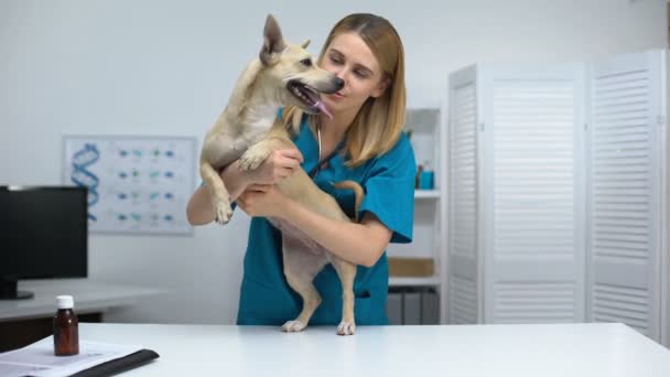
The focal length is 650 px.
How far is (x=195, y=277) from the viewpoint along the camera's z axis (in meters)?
3.49

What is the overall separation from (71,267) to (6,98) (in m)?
1.14

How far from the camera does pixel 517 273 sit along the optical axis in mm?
2998

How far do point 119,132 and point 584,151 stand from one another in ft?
7.79

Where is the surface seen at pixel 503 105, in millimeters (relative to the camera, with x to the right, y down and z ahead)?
(776, -384, 2996)

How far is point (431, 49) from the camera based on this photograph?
346 cm

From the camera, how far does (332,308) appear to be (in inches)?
66.2

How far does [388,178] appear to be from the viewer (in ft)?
5.16

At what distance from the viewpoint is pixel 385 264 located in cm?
175

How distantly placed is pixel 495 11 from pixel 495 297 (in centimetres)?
151

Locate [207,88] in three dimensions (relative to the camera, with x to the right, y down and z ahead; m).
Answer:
(-0.68, -0.54, 3.48)

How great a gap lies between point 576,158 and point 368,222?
1774mm

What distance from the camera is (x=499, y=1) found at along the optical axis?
3434mm

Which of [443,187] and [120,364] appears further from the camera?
[443,187]

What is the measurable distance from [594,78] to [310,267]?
193 centimetres

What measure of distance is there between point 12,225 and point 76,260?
0.32 metres

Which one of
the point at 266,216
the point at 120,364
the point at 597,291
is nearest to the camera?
the point at 120,364

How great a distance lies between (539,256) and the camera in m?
3.00

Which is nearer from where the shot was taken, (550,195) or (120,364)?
(120,364)

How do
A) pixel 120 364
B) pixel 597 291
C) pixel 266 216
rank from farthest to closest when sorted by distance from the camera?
pixel 597 291
pixel 266 216
pixel 120 364

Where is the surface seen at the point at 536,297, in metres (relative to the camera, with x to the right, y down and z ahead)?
(0.94, 0.51, 3.03)

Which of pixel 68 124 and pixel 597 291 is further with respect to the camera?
pixel 68 124

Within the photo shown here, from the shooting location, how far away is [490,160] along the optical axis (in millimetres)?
2986
